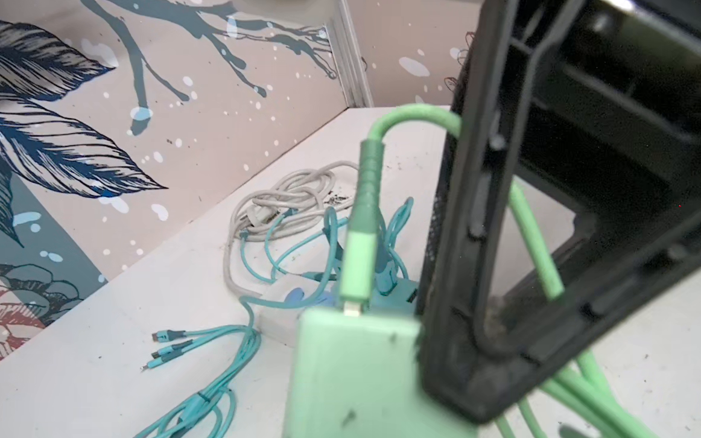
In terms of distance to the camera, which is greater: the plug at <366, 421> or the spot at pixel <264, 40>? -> The spot at pixel <264, 40>.
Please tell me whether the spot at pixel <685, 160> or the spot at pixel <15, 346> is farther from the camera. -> The spot at pixel <15, 346>.
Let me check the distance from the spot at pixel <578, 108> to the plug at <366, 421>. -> 7.3cm.
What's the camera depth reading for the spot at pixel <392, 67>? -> 80.9cm.
